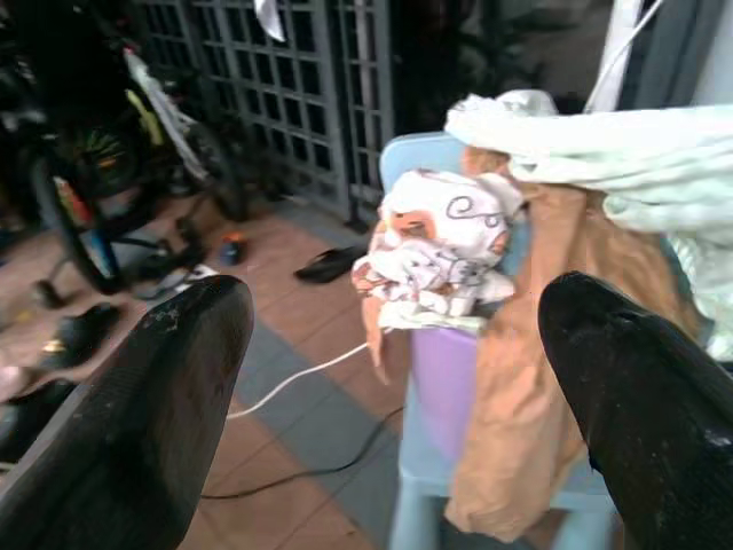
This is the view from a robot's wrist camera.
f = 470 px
Q: Distance of the point at 649,196 from the lens?
(1) 17.9 cm
(2) 37.0 cm
A: 2
Q: What distance separates the point at 388,109 from the camera?
(1) 109.6 cm
(2) 214.9 cm
(3) 55.9 cm
(4) 421.5 cm
A: 1
Q: Compare the depth of the point at 560,251 and the point at 569,387. Which is farther?
(1) the point at 569,387
(2) the point at 560,251
A: 2
